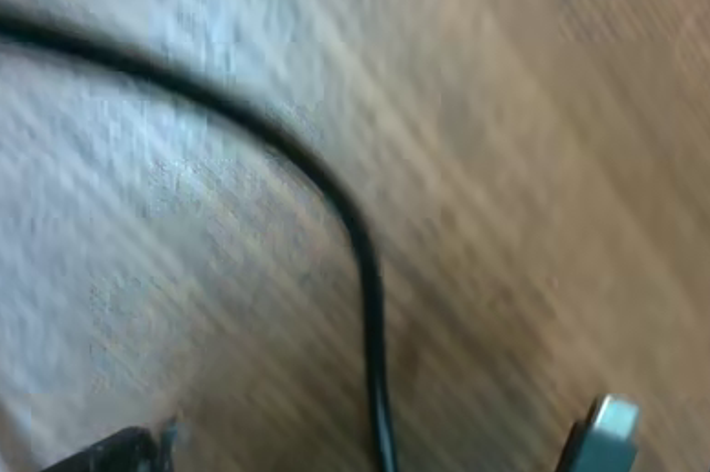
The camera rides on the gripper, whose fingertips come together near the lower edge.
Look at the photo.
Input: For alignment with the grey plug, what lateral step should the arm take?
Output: It comes to 33 millimeters to the right.
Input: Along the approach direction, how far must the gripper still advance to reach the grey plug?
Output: 20 millimeters ahead.
